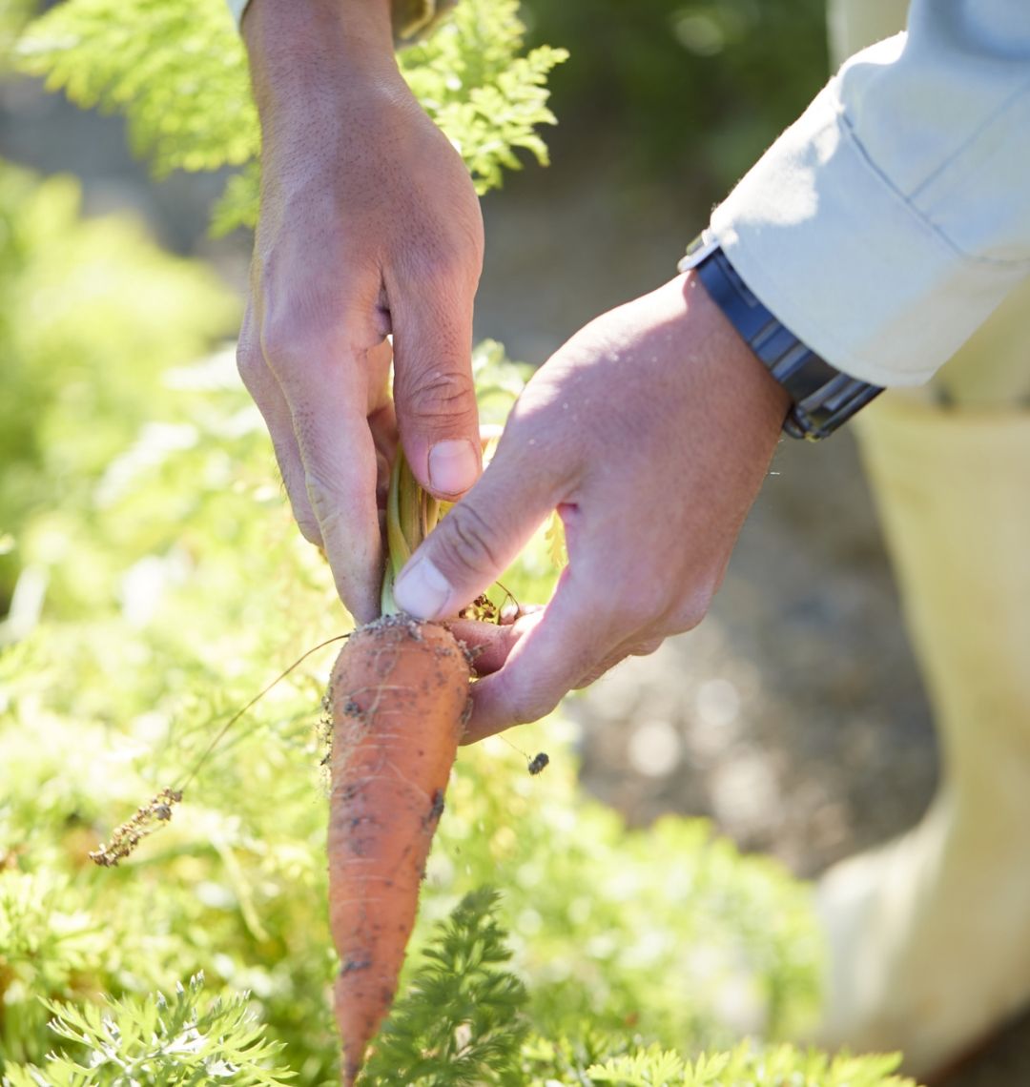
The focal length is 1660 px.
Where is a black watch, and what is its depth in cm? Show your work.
Location: (779, 349)
Edges: (690, 245), (842, 420)
Size in pixels = sqrt((842 - 690)**2 + (420 - 245)**2) = 232 px
Physical size ~ 6.3 cm
Depth = focal length * physical size / size in pixels = 1660 * 6.3 / 232 = 45.1 cm
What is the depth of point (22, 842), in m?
0.530
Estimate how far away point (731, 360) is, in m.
0.444
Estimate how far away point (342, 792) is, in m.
0.474
